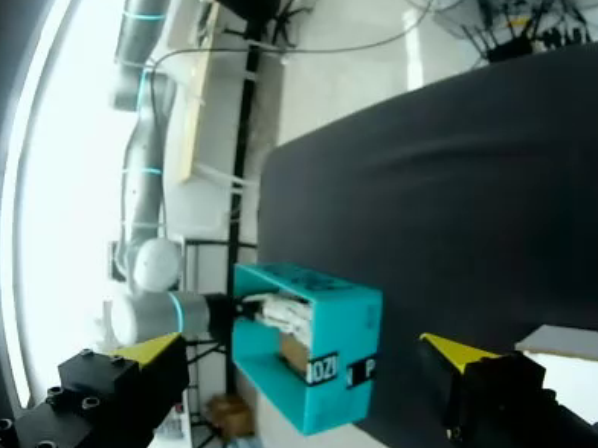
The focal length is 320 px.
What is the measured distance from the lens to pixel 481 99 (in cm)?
42.0

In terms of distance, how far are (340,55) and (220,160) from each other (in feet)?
6.01

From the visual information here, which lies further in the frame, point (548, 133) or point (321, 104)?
point (321, 104)

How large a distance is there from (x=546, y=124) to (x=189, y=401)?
3.96 m

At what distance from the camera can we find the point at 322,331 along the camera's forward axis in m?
0.52

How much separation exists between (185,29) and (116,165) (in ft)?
5.63

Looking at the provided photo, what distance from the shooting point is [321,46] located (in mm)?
2302

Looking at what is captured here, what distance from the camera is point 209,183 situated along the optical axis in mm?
3229

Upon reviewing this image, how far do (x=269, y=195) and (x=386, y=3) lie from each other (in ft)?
5.18

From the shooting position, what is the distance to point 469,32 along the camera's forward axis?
3.112ft

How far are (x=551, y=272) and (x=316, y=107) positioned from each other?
7.271 feet

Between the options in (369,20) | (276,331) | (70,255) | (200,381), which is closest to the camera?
(276,331)

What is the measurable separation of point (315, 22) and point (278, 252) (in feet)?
7.60

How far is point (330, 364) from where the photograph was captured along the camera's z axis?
529 mm

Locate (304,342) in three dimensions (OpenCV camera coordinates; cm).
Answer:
(1.1, 25.2, 65.5)

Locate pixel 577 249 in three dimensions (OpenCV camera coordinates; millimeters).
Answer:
(345, 33, 288)

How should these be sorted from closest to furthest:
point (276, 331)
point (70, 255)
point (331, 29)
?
point (276, 331) → point (331, 29) → point (70, 255)

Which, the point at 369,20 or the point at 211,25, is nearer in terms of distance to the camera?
the point at 369,20

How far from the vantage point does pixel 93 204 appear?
2678 millimetres

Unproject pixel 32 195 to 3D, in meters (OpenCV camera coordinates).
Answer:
(-2.610, -0.262, 2.352)

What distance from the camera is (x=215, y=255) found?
330.5 cm

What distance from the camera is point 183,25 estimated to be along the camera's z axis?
299.8 cm

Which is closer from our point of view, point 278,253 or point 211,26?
point 278,253
